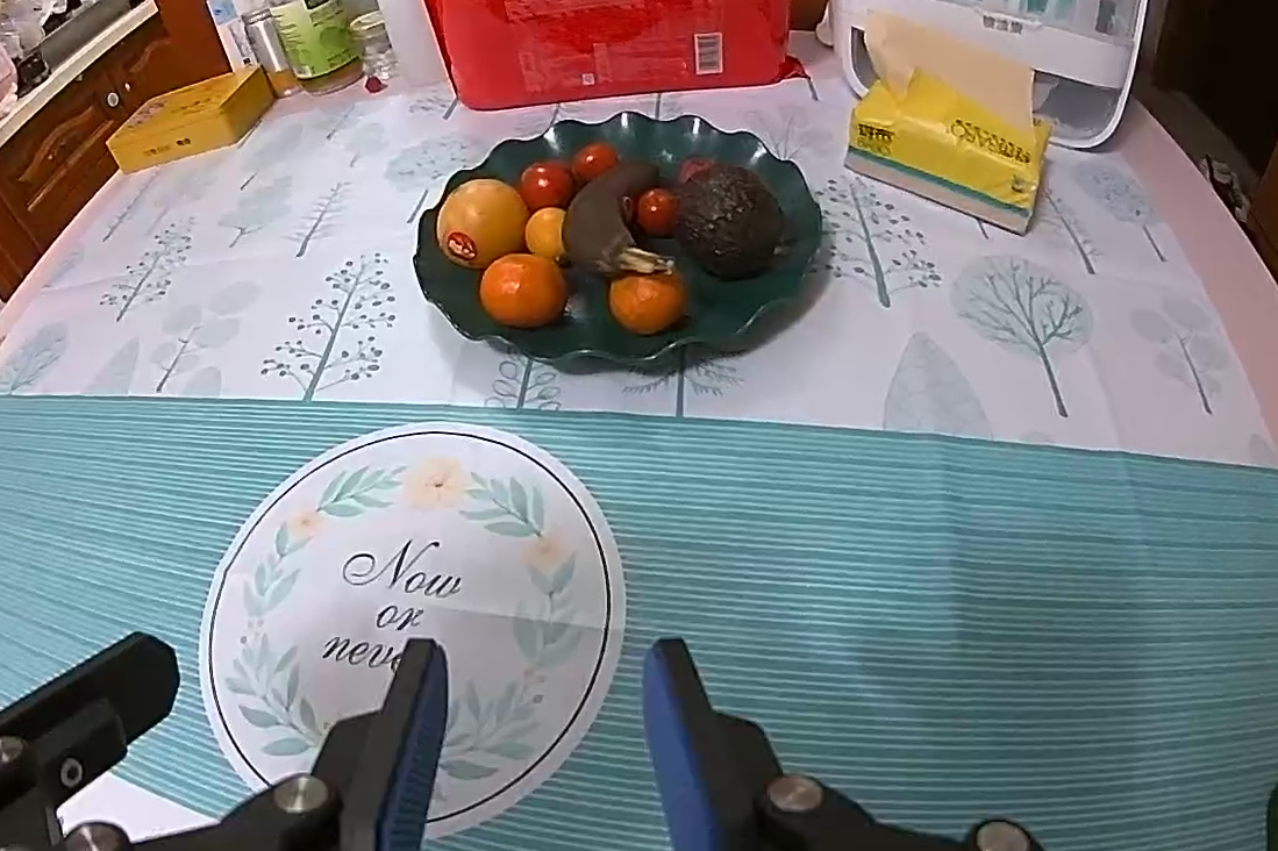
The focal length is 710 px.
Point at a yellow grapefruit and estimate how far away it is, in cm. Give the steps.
Location: (484, 221)
Edge pixels: (436, 243), (525, 202)
Span in pixels = sqrt((525 - 436)^2 + (243 - 202)^2) = 98 px
Physical span ≈ 5.7 cm
Depth = focal length * physical span / span in pixels = 710 * 5.7 / 98 = 41.3 cm
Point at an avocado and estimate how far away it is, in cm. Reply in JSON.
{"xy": [730, 221], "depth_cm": 33.7}
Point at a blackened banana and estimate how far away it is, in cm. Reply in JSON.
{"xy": [606, 212], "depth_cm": 35.6}
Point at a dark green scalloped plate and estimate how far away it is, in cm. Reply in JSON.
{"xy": [739, 306], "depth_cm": 35.8}
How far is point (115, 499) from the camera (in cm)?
37.6
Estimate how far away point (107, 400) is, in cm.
42.9
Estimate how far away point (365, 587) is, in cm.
31.5
